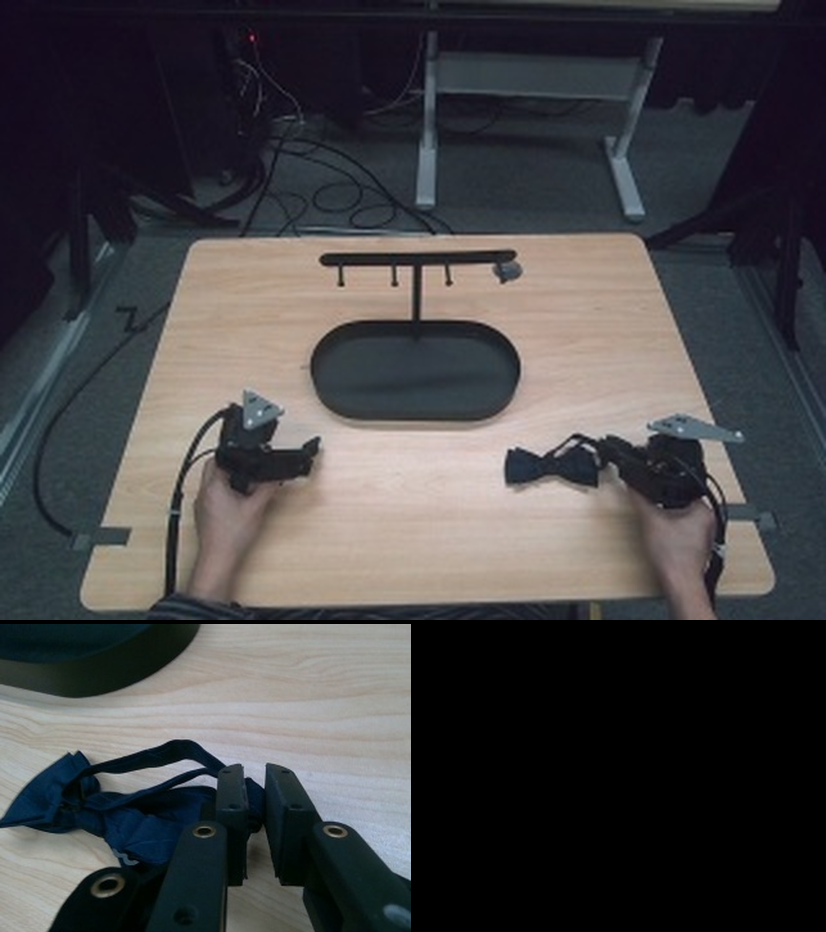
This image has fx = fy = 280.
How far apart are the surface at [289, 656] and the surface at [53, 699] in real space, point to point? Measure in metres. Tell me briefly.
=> 0.174 meters or so.
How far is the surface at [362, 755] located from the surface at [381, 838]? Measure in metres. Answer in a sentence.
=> I'd say 0.042 meters.
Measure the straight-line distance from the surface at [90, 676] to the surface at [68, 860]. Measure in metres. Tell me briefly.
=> About 0.119 meters, straight-line.
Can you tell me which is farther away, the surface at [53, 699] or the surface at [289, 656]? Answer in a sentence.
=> The surface at [53, 699] is further.
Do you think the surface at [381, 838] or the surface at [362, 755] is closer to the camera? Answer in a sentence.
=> It looks like the surface at [381, 838] is nearer.
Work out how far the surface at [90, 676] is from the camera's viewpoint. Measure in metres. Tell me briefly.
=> Close to 0.191 meters.
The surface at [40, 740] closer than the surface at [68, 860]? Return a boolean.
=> False
